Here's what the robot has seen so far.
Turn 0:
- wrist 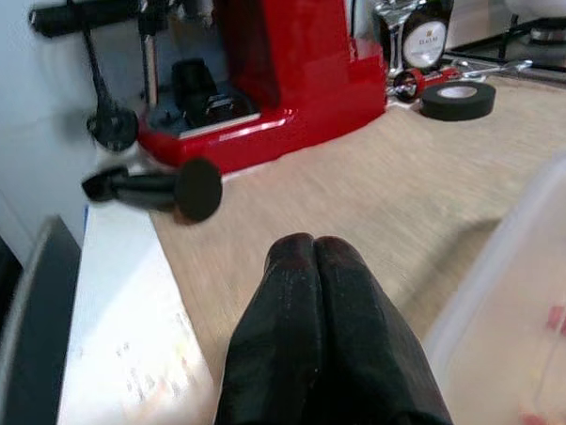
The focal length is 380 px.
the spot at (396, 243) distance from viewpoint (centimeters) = 23.5
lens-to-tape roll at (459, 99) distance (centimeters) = 38.2
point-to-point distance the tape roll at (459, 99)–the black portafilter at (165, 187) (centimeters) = 29.8
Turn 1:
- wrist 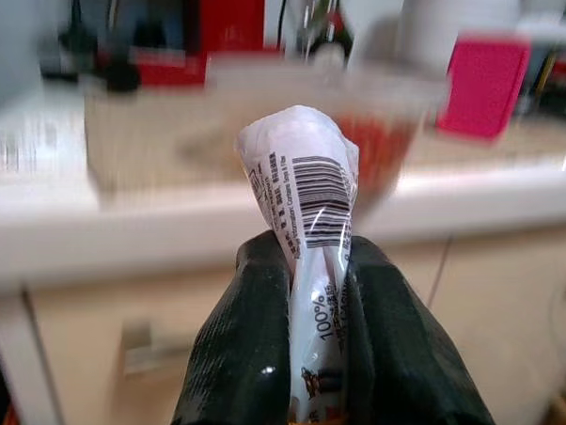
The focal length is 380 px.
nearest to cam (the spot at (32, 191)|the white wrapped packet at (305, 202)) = white wrapped packet at (305, 202)
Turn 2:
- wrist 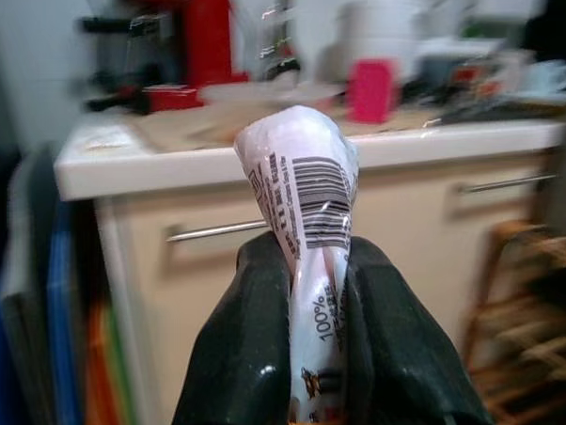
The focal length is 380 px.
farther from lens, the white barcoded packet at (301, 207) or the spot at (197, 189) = spot at (197, 189)
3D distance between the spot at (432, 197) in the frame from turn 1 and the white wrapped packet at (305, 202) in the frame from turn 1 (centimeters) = 20.8
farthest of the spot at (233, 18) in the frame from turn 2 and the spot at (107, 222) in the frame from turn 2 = spot at (233, 18) in the frame from turn 2
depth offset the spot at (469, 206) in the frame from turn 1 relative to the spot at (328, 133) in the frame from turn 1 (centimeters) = 19.1
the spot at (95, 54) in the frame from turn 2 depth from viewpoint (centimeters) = 82.8
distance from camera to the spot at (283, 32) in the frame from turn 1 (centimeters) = 64.8
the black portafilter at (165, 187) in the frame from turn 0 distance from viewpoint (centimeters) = 29.3
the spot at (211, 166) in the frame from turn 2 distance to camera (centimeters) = 41.4
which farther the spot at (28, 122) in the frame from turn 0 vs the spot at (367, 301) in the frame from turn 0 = spot at (28, 122) in the frame from turn 0
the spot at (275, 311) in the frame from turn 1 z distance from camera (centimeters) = 6.2
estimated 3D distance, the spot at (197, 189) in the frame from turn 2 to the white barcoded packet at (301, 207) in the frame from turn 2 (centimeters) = 36.0
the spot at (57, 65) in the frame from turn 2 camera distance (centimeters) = 81.0
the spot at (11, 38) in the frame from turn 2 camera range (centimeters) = 77.6
